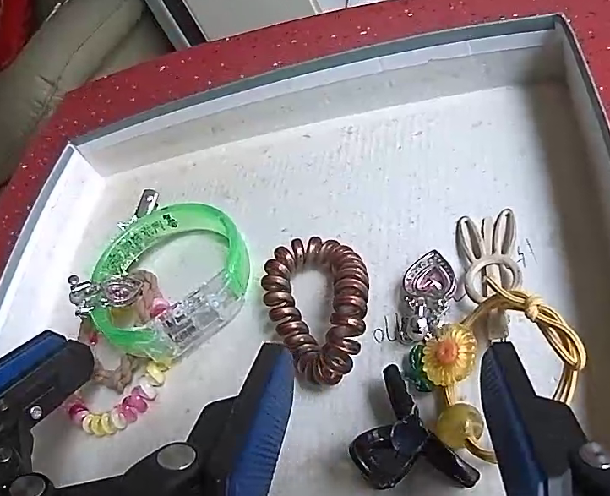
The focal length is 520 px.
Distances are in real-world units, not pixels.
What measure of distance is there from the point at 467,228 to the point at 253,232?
0.319 feet

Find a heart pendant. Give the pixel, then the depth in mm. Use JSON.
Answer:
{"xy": [428, 285], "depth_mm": 173}

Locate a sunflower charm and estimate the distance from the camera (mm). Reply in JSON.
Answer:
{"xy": [449, 357], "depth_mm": 151}

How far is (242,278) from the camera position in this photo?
21.3 cm

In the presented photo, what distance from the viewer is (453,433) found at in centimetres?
13.7

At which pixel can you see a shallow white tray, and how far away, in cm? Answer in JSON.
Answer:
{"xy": [314, 149], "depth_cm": 25.0}

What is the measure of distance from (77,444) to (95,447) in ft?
0.045

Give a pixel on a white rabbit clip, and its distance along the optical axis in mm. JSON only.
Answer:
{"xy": [487, 251], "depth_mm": 175}

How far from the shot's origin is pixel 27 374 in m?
0.174

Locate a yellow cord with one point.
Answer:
[559,335]

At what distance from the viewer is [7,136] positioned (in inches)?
33.29

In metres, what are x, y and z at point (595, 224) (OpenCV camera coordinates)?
(0.101, -0.008, 0.163)

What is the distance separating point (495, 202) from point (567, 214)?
0.029 meters

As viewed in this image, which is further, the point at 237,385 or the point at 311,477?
the point at 237,385

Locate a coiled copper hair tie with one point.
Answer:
(318,310)

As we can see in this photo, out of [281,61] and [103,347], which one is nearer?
[103,347]

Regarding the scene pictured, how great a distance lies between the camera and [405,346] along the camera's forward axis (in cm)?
17.1

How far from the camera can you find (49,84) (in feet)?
2.530

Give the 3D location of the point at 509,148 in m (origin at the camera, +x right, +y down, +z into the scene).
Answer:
(0.084, -0.041, 0.200)

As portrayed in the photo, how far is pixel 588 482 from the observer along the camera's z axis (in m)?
0.067

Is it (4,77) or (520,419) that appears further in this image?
(4,77)

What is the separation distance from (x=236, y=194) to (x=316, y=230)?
0.056 meters

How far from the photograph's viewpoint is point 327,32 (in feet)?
1.058
